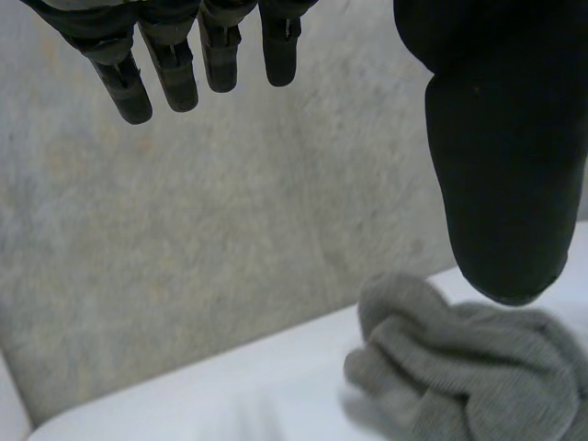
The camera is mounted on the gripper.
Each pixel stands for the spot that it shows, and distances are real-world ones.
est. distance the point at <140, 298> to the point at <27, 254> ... 195 millimetres
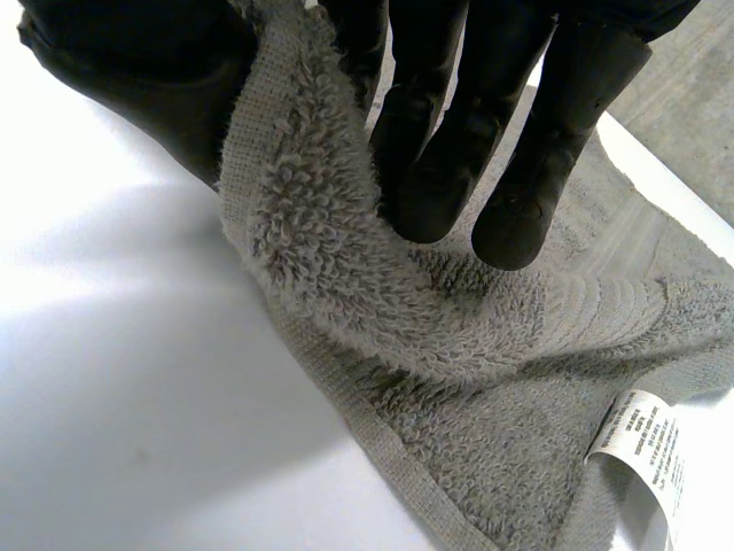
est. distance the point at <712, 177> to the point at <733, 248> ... 104 millimetres
